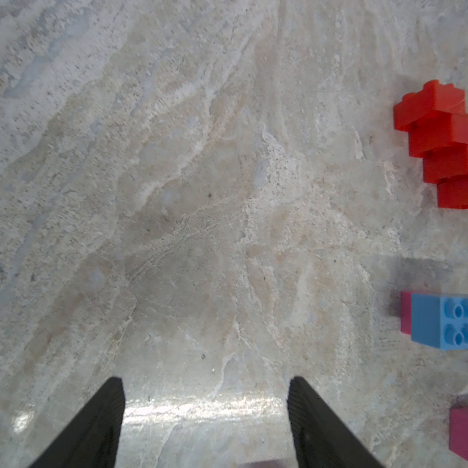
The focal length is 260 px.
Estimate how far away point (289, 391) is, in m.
0.093
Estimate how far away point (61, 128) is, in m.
0.145
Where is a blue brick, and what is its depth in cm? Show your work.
Pixel: (455, 322)
Edges: (459, 348), (462, 295)
Size in the image = sqrt((462 - 459)^2 + (348 - 295)^2) = 53 px
True size: about 3.3 cm
Distance = focal length * true size / size in the image = 260 * 3.3 / 53 = 16.2 cm
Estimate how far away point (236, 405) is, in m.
0.166
